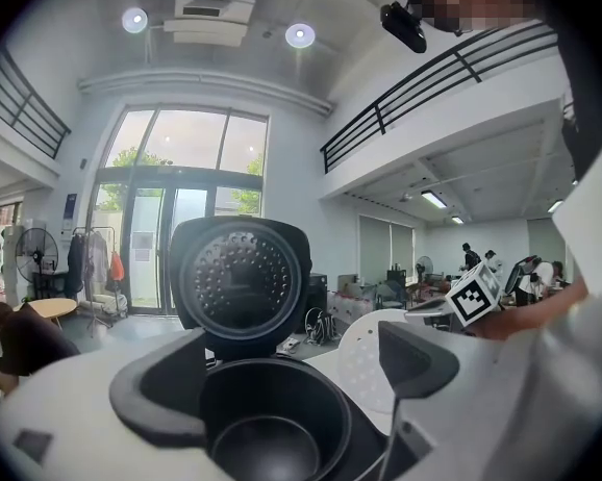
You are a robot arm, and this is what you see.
**I'm trying to figure out if pixel (404, 231) or pixel (346, 205) is closer to the camera. Which?**
Pixel (346, 205).

**I'm trying to figure out if pixel (354, 232) or pixel (214, 136) is closer to the camera. Which?**
Pixel (214, 136).

**How far apart, point to point, are pixel (404, 231) and pixel (332, 167)?**
3.48 metres.

**Find out if pixel (201, 144) is farther than 5 metres from the camera**
No.

**what depth is pixel (311, 229) at**
3.23 metres.

**Camera-to-pixel (332, 167) range?**
3.27 metres.

